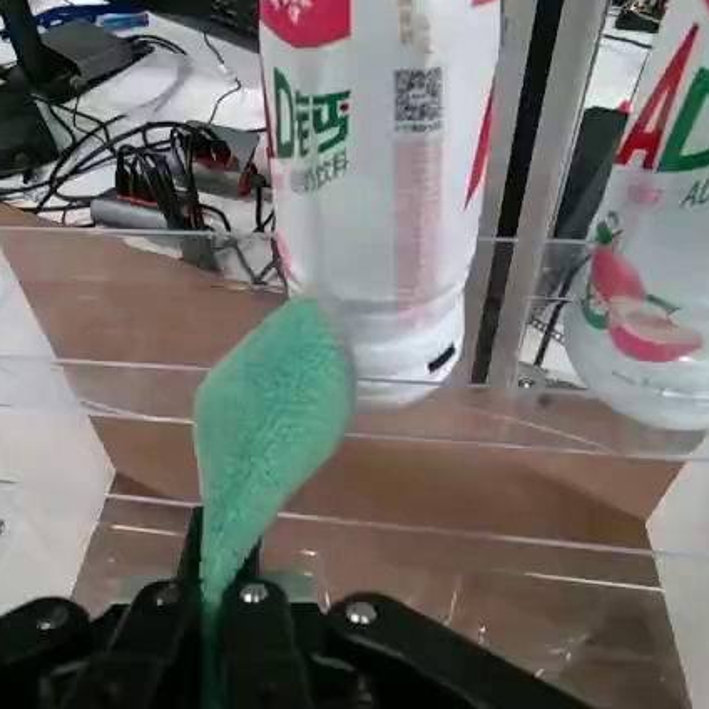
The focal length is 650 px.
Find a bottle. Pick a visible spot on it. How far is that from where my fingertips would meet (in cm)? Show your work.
Where the fingertips would meet: at (230, 537), depth ≈ 15.6 cm
Bottle: at (382, 19), depth ≈ 14.0 cm
Ahead = object depth − fingertip depth = 14.0 − 15.6 = -1.6 cm
Right of the fingertips ≈ 3.4 cm
Down from the fingertips ≈ -11.8 cm
Straight-line distance = √(ahead² + right² + down²) = √((-1.6)² + 3.4² + (-11.8)²) = 12.4 cm
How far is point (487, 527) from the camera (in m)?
0.393
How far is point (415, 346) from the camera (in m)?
0.211
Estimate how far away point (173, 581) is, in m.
0.111
